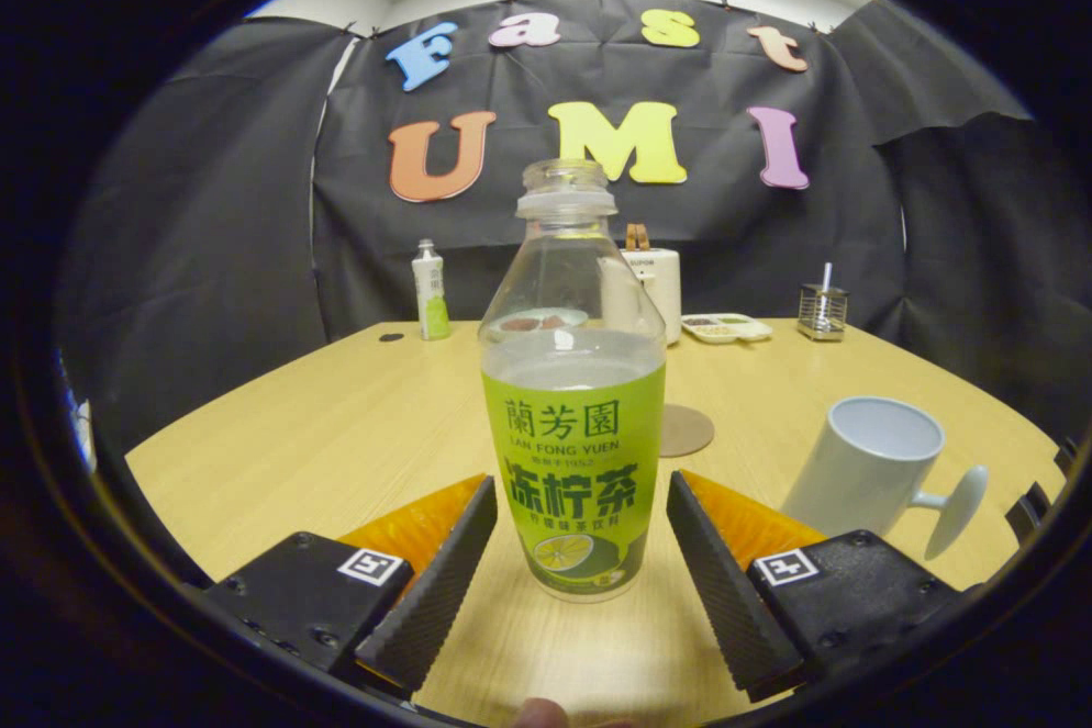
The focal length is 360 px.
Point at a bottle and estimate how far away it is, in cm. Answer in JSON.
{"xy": [570, 325], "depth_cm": 9.8}
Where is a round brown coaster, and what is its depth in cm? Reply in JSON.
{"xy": [688, 429], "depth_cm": 28.7}
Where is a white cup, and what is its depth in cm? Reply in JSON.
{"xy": [878, 433], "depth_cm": 13.5}
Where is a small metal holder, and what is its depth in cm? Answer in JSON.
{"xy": [820, 303], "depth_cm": 54.6}
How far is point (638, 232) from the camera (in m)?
0.568
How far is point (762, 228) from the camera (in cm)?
77.3
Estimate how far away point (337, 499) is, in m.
0.180
